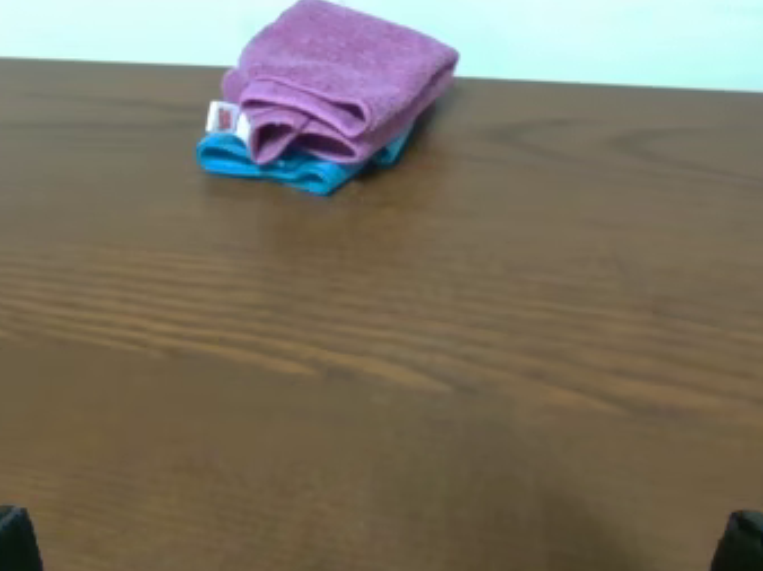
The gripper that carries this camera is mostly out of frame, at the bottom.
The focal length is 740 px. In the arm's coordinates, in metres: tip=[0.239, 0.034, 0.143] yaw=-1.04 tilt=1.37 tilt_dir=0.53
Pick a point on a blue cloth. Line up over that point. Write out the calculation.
Blue cloth: at (305, 172)
Spot straight below the gripper: below the picture
Offset right in the picture ≈ -0.042 m
Offset up in the picture ≈ 0.356 m
Picture right, in the arm's axes = (cos(yaw), sin(yaw)) = (cos(-1.04), sin(-1.04)) = (0.506, -0.862)
Picture up, in the arm's axes = (-sin(yaw), cos(yaw)) = (0.862, 0.506)
Move = offset right * picture right + offset up * picture up = -0.042 * (0.506, -0.862) + 0.356 * (0.862, 0.506) = (0.286, 0.216) m
New position = tip + move = (0.239, 0.034) + (0.286, 0.216) = (0.525, 0.250) m
Length of the move = sqrt(0.286^2 + 0.216^2) = 0.358 m
Lined up before the move (within 0.02 m)? 0.358 >= 0.02, so no
